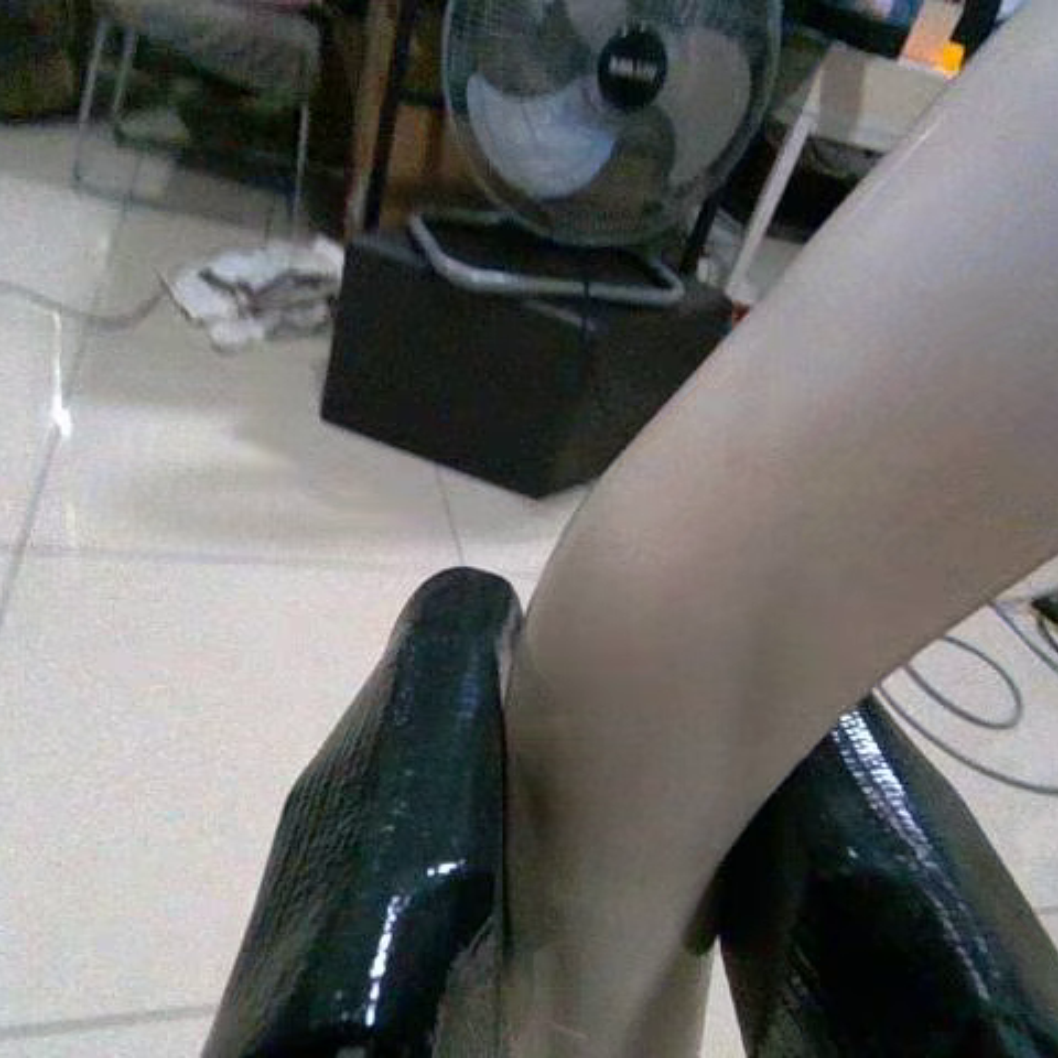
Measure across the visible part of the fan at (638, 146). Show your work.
Real size ≈ 37.7 cm
Edge pixels: (457, 132), (739, 154)
Apparent size = √((739 − 457)² + (154 − 132)²) = 283 px
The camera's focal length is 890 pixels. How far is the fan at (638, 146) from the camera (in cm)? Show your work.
Distance = focal length × real size ÷ apparent size = 890 × 37.7 ÷ 283 = 118.6 cm
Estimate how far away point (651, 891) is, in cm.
6.6
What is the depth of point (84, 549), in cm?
99.7
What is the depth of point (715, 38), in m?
1.073
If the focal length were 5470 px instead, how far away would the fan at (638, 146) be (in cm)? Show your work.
Distance = focal length × real size ÷ apparent size = 5470 × 37.7 ÷ 283 = 728.7 cm
